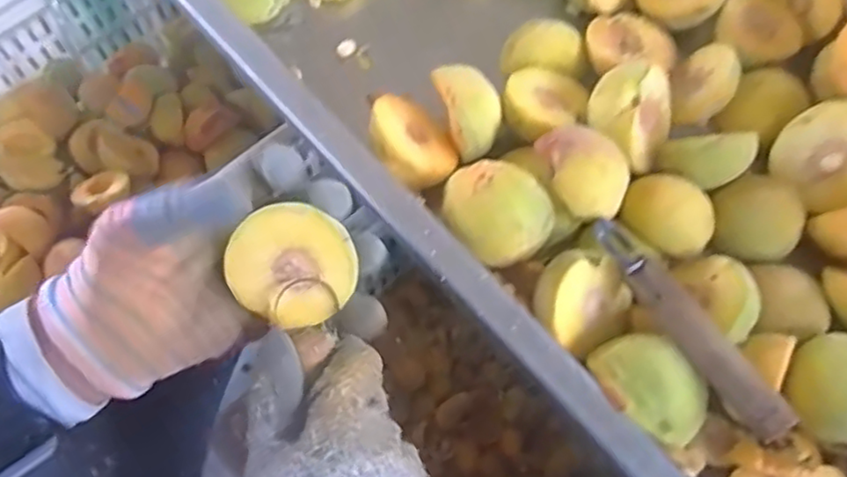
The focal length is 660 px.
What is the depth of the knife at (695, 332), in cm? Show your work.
Edges: (593, 224), (786, 440)
Real size parallel to the image plane ≈ 15.1 cm
Size in the image = sqrt((786 - 593)^2 + (440 - 224)^2) = 290 px
Distance = focal length * real size / size in the image = 660 * 15.1 / 290 = 34.4 cm
